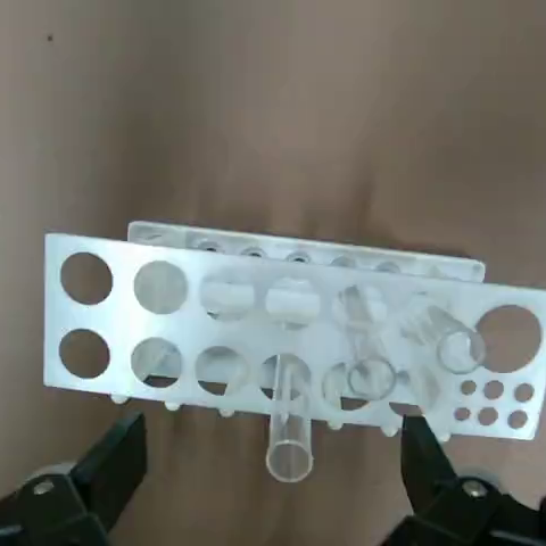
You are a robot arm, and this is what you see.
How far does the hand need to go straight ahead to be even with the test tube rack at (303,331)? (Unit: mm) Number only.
33
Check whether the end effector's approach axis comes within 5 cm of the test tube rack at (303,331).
yes
